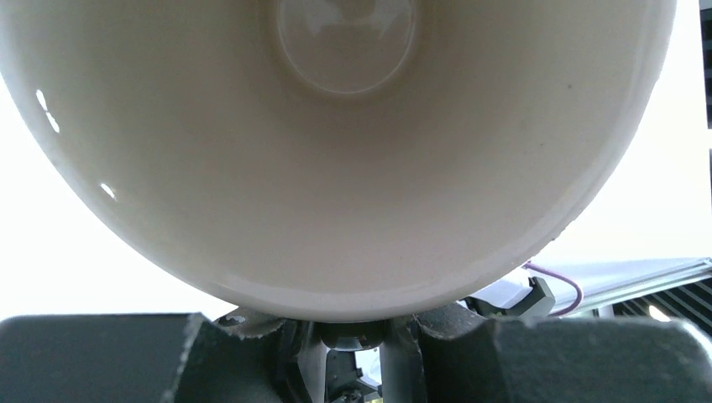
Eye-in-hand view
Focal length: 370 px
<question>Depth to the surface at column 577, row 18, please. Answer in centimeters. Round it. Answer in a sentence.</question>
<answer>Relative to the camera, the surface at column 577, row 18 sits at a depth of 8cm.</answer>
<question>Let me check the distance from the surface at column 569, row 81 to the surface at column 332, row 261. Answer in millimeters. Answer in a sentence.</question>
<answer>As the crow flies, the surface at column 569, row 81 to the surface at column 332, row 261 is 67mm.</answer>
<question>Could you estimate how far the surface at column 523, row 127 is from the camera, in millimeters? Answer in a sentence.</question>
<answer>From the viewpoint of this photo, the surface at column 523, row 127 is 89mm away.</answer>
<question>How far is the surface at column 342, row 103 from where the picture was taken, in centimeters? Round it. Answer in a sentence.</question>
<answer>The distance between the lens and the surface at column 342, row 103 is 16cm.</answer>
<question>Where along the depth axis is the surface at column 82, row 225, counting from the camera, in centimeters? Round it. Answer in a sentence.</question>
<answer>The surface at column 82, row 225 lies at roughly 34cm from the camera.</answer>
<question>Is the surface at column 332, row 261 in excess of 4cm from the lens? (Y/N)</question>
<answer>Y</answer>
